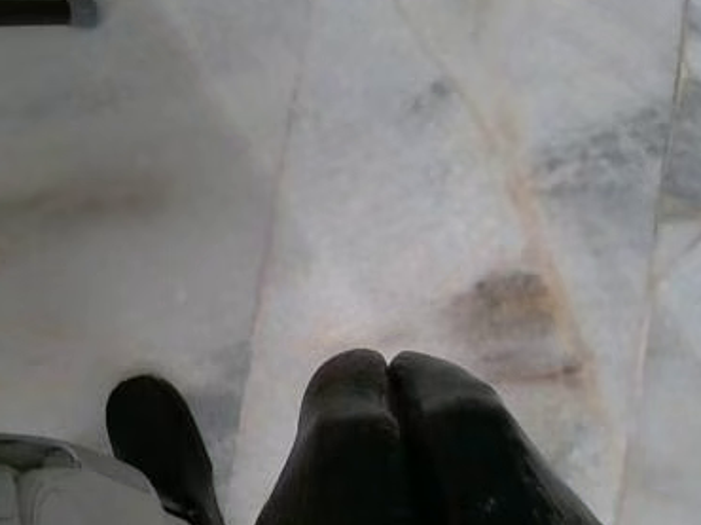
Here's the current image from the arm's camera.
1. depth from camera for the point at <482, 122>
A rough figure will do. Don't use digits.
sixty-nine centimetres
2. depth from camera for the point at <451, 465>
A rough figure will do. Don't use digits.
seven centimetres
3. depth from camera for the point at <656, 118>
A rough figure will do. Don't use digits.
seventy centimetres
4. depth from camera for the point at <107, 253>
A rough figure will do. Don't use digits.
sixty-five centimetres
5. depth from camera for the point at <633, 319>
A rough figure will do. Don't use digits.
sixty-seven centimetres
